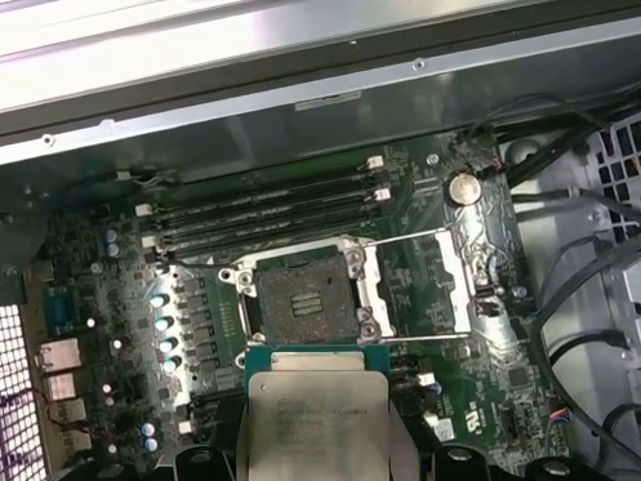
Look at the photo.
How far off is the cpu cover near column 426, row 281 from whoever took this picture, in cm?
33.2
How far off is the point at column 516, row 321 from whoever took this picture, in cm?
33.4
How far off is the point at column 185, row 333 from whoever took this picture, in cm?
32.3
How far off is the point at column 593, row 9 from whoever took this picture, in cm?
18.9
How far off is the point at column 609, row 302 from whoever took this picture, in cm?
35.1
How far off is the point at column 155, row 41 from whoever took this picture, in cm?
35.4
